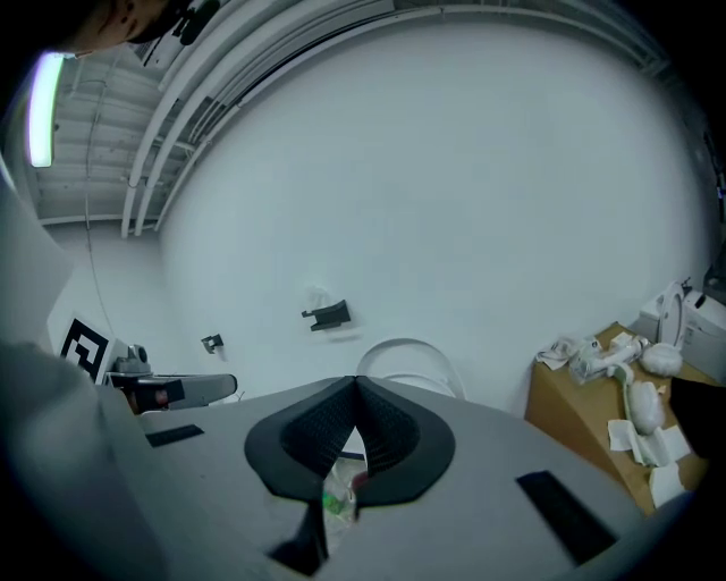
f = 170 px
Along the camera's optical axis, how much farther is pixel [461, 368] than pixel [504, 246]?
Answer: 5.0 inches.
Pick the nearer of pixel [277, 171] and pixel [419, 139].
Answer: Pixel [419, 139].
Give the 3D distance separating pixel [461, 368] and pixel [504, 246].
Answer: 19.2 inches.
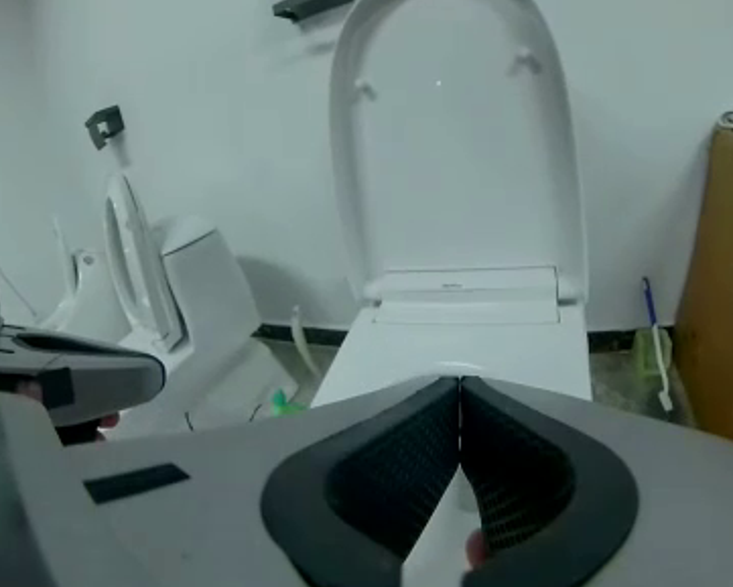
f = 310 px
Along the camera's optical axis, how much farther is pixel [587, 112] than pixel [551, 417]?
Answer: 13.2 inches.
Give the 3D distance separating pixel [551, 417] and pixel [524, 177].
Answer: 15.7 inches.
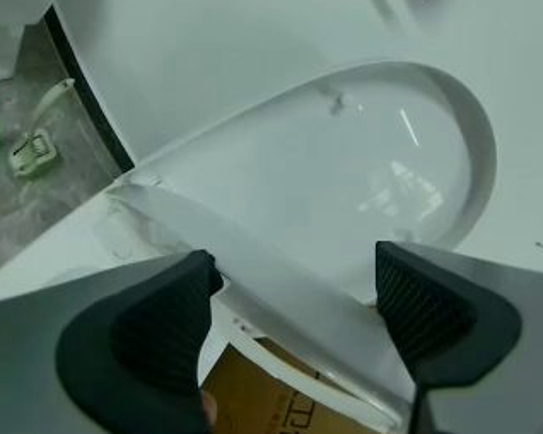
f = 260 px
Along the camera's optical axis, how much farther is pixel [106, 181] than pixel [321, 16]?
Answer: 17.2 inches.
Give the 3D distance separating pixel [379, 7] and pixel [286, 12].
Answer: 7.1 inches.
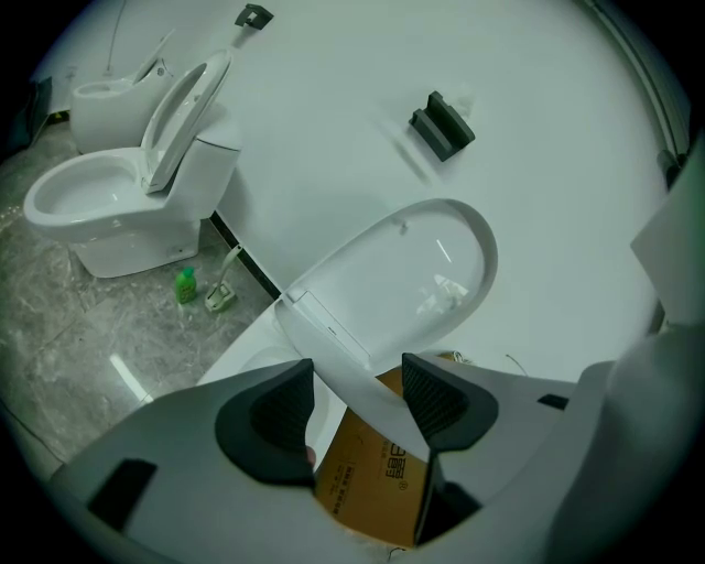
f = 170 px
Along the camera's optical axis, how much farther is pixel [291, 192] than pixel [409, 275]?
Answer: 6.9 inches.
Give the 3D distance separating pixel [283, 263] and pixel [440, 281].
Answer: 26.6 inches.
